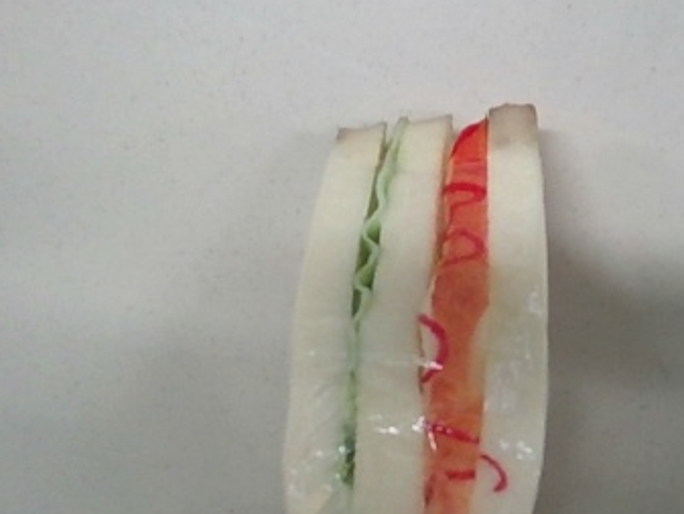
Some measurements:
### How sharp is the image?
The image is a bit soft and grainy, without crisp fine detail.

### Of the two, the spot at 216,66 and the spot at 307,322, which is closest to the camera?
the spot at 307,322

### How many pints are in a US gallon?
There are 8 US pints in a US gallon.

### Need to know how much deeper the spot at 82,433 is than the sandwich at 423,409.
101 mm

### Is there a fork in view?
No, there is no fork in view.

### The spot at 214,94 is it farther from camera than the spot at 488,277? Return a boolean.
true

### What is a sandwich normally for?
Eating as a meal or snack.

### Please report the distance between the lens and the spot at 632,45.
190 mm

